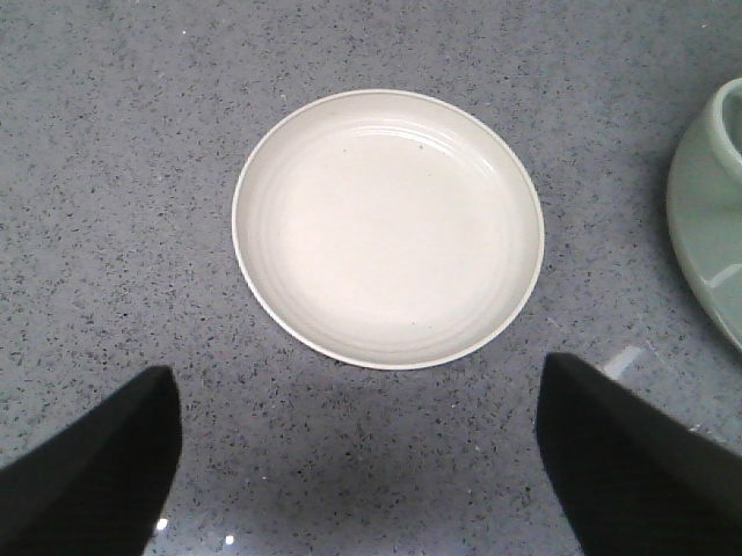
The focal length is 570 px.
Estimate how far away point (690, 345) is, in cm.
37.1
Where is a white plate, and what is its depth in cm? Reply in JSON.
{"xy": [387, 220], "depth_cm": 38.0}
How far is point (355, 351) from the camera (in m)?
0.334
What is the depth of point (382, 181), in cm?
39.2
